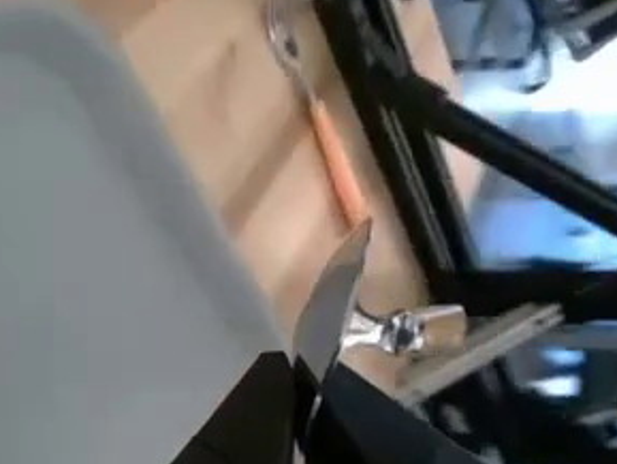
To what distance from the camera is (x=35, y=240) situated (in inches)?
11.45

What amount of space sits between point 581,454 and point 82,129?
0.634m

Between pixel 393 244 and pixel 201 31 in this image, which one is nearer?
pixel 201 31

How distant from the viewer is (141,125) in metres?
0.329

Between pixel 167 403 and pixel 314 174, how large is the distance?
0.654 feet

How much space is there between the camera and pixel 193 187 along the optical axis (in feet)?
1.148

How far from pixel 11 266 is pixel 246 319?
0.153 meters

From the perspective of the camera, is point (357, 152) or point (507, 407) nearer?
point (357, 152)

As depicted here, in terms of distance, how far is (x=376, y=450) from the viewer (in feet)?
0.239

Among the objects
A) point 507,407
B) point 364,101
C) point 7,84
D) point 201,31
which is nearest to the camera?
point 7,84

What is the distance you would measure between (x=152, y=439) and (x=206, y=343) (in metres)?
0.063

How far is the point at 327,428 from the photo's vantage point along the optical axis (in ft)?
0.282

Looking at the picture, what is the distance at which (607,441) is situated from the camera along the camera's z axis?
0.722 metres

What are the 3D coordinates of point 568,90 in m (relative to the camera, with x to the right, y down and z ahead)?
(1.564, -0.852, 4.446)

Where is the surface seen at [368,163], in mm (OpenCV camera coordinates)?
(44, -53, 553)

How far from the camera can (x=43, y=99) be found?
29.7cm

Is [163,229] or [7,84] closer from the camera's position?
[7,84]

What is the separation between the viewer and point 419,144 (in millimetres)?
592

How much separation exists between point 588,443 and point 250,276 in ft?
1.662

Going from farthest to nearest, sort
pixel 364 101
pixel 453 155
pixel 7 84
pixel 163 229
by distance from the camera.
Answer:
pixel 453 155, pixel 364 101, pixel 163 229, pixel 7 84

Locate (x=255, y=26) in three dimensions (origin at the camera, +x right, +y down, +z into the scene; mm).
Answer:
(-35, -127, 433)

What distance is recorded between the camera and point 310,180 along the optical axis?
48.2cm

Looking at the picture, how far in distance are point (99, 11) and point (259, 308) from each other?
0.179 m
